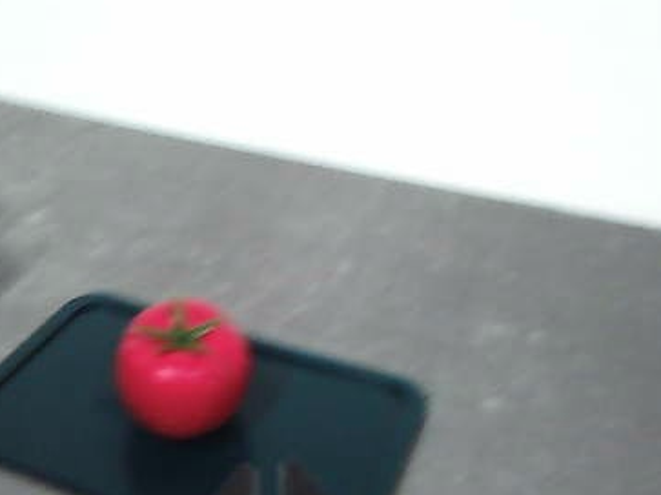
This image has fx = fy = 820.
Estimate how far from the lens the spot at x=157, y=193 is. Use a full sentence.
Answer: The range from the camera to the spot at x=157, y=193 is 0.740 m.
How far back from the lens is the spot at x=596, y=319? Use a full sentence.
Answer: From the lens, the spot at x=596, y=319 is about 0.615 m away.
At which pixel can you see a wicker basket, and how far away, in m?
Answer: I can't tell, because I don't see any wicker basket.
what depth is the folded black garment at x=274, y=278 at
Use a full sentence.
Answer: I can't spot any folded black garment.
